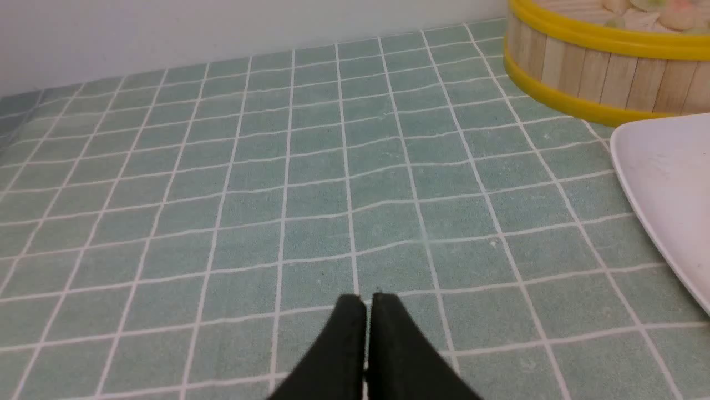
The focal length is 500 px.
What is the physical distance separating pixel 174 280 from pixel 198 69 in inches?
12.29

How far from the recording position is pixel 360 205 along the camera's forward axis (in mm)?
354

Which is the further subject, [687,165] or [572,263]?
[687,165]

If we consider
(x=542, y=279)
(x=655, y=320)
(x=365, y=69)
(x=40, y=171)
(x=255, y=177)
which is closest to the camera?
(x=655, y=320)

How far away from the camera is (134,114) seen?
498 millimetres

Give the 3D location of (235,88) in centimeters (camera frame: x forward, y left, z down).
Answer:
(51.2, 12.4, -12.0)

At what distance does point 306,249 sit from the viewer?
1.078 feet

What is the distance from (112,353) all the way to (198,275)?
6.5 centimetres

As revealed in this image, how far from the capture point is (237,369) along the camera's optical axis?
268 mm

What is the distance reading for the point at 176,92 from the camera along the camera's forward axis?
522 mm

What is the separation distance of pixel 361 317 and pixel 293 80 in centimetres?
44.0

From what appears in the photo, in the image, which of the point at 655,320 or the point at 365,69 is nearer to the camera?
the point at 655,320

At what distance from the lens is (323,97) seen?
0.477 meters

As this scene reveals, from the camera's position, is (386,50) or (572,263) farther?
(386,50)

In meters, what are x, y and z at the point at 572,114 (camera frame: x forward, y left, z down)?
(0.401, -0.172, -0.073)

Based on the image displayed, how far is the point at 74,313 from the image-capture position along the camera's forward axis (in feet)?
1.023

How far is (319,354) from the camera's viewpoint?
0.087 metres

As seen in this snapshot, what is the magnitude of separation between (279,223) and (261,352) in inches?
4.02

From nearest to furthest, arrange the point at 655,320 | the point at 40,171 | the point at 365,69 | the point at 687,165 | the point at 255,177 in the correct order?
the point at 655,320 → the point at 687,165 → the point at 255,177 → the point at 40,171 → the point at 365,69

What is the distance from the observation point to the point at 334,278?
0.307 meters

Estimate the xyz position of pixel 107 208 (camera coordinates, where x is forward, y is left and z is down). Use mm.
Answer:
(388, 192, 1)

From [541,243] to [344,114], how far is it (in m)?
0.217

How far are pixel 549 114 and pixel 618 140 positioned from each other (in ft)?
0.269
